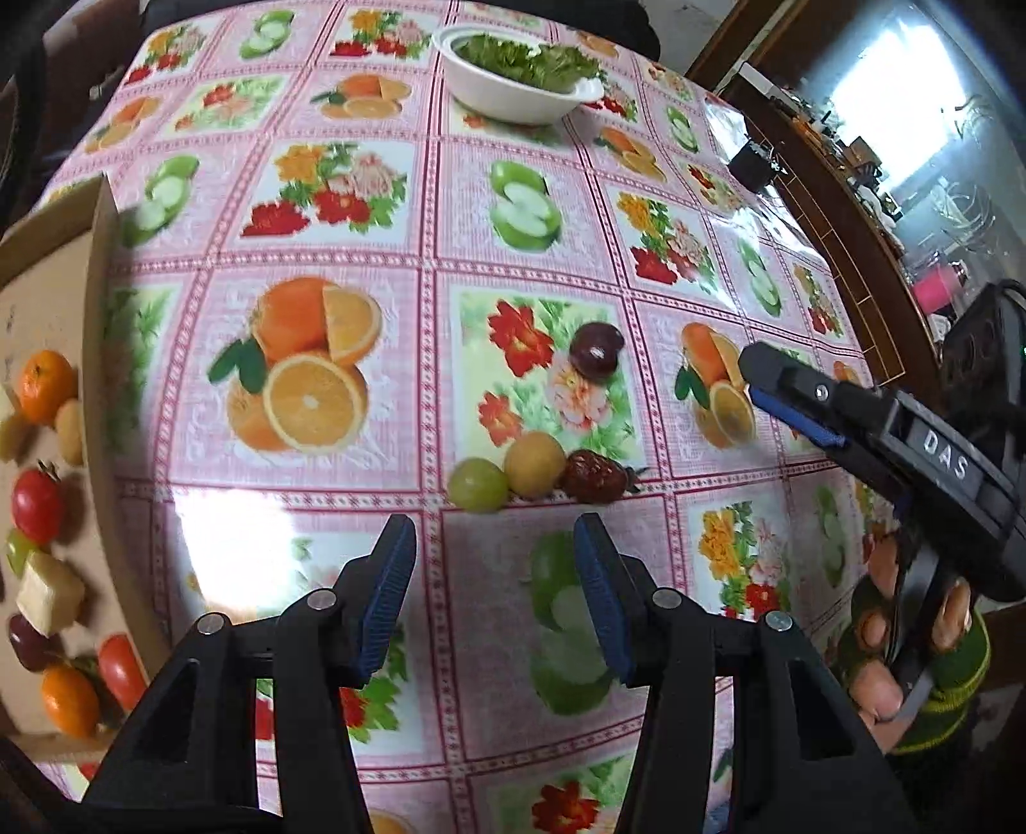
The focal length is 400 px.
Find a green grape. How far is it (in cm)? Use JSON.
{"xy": [479, 487], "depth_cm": 15.0}
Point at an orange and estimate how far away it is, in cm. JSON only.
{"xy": [286, 323], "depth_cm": 16.3}
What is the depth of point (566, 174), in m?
0.25
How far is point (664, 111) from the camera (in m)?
0.35
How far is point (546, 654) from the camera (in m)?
0.15
